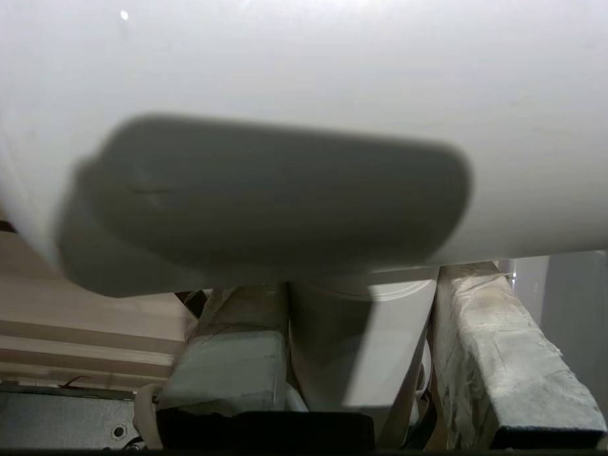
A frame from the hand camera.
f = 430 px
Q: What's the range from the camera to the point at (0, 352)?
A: The point at (0, 352) lies at roughly 62.4 cm from the camera.
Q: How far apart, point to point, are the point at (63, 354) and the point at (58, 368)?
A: The 3D distance between the point at (63, 354) and the point at (58, 368) comes to 4.3 cm.
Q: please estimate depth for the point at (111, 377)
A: The image puts the point at (111, 377) at a depth of 62.6 cm.
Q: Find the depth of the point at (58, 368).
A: The camera is separated from the point at (58, 368) by 61.8 cm.
